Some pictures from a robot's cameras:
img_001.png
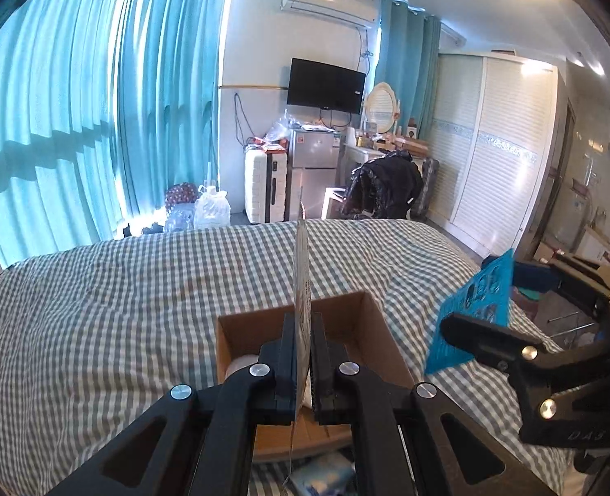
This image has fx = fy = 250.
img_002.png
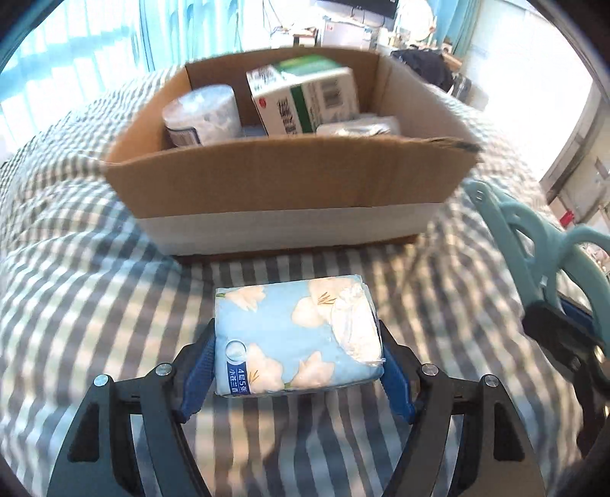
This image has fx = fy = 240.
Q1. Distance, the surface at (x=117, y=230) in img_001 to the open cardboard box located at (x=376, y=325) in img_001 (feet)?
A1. The real-world distance between the surface at (x=117, y=230) in img_001 and the open cardboard box located at (x=376, y=325) in img_001 is approximately 7 ft.

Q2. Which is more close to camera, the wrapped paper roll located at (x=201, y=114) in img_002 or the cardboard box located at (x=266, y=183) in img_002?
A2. Comparing the wrapped paper roll located at (x=201, y=114) in img_002 with the cardboard box located at (x=266, y=183) in img_002, the nearer to the camera is the cardboard box.

